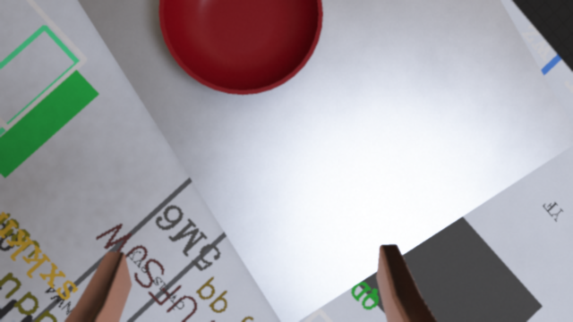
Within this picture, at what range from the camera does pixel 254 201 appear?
0.369m

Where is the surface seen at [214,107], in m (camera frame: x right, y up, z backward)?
(-0.051, 0.038, -0.365)

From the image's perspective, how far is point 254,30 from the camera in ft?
1.189

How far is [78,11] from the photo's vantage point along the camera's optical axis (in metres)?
0.359

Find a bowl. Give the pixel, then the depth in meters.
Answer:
(241, 40), 0.362 meters

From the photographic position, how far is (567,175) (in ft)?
1.276

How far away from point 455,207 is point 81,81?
0.929ft

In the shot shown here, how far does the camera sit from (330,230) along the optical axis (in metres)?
0.374

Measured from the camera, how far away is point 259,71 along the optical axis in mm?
358

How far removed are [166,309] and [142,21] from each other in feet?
0.670

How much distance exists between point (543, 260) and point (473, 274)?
56mm

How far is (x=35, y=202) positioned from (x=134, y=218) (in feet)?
0.226

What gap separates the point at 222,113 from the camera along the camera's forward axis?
0.366m

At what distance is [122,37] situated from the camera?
35.9 centimetres

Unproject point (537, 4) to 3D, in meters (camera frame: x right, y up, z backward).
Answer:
(0.594, 0.372, -1.222)

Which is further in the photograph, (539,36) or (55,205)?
(539,36)

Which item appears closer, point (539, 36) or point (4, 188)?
point (4, 188)
